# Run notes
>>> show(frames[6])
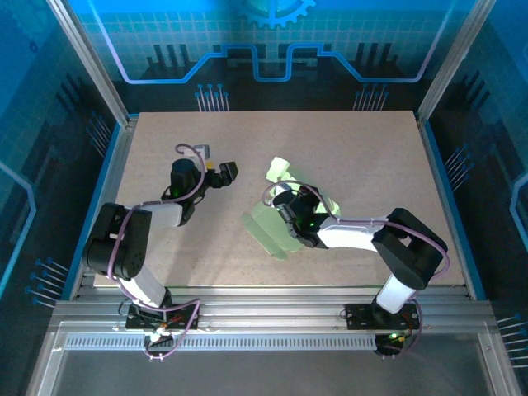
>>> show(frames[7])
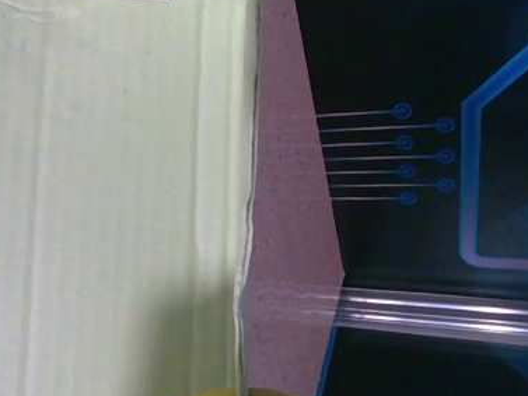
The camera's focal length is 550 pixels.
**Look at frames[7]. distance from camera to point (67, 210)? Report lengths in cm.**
11.9 centimetres.

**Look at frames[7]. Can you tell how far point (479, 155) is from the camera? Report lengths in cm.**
Roughly 55.0 centimetres.

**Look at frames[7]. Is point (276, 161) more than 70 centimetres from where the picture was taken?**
No.

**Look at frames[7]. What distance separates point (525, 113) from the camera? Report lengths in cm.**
51.0 centimetres or so.

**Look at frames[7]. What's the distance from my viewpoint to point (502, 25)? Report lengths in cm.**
Roughly 46.5 centimetres from the viewpoint.

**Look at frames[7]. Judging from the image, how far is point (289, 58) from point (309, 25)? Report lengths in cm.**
Approximately 4.9 centimetres.

